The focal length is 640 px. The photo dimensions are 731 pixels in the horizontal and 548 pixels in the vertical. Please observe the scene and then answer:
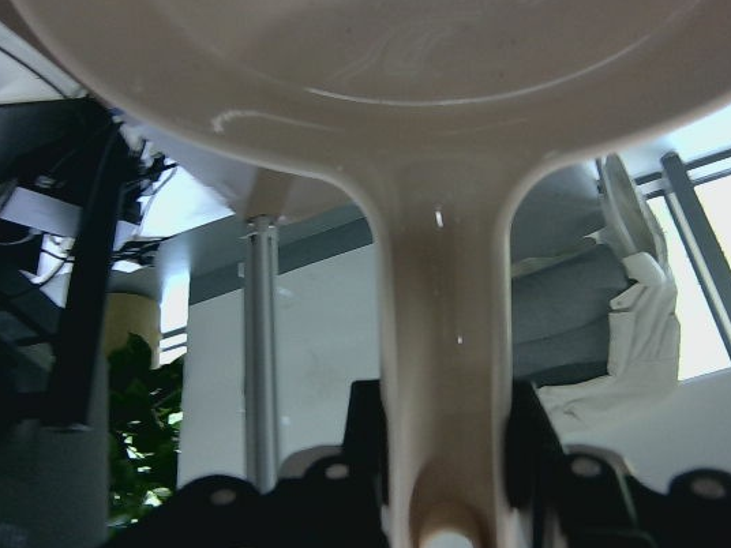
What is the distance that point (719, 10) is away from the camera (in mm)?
165

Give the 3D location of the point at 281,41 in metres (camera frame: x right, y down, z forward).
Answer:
(-0.026, -0.072, 0.197)

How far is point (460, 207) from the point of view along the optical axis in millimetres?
143

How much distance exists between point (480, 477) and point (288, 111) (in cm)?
11.6

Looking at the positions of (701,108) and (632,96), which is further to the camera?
(632,96)

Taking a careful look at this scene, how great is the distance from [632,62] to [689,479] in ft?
0.413

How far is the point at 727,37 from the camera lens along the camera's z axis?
154 mm

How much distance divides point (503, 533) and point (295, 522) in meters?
0.057

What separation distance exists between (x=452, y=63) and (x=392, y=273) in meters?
0.084

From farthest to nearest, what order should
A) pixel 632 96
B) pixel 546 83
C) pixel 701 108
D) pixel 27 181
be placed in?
pixel 27 181
pixel 546 83
pixel 632 96
pixel 701 108

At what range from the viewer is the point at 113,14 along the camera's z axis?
0.173 m

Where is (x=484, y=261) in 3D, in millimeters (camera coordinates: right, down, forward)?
(26, -3, 140)

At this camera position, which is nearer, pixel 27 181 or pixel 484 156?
pixel 484 156

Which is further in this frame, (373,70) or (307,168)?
(373,70)

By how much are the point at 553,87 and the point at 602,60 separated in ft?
0.055

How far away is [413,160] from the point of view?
150 mm

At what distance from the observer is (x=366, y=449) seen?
121 mm

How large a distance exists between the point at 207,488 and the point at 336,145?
9.6 cm

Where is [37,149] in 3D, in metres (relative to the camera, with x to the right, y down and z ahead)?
(-0.371, -0.142, 0.739)

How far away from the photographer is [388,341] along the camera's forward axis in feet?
0.470

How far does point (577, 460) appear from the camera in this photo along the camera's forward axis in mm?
110

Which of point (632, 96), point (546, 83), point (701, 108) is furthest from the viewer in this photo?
point (546, 83)

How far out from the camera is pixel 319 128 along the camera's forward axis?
181mm
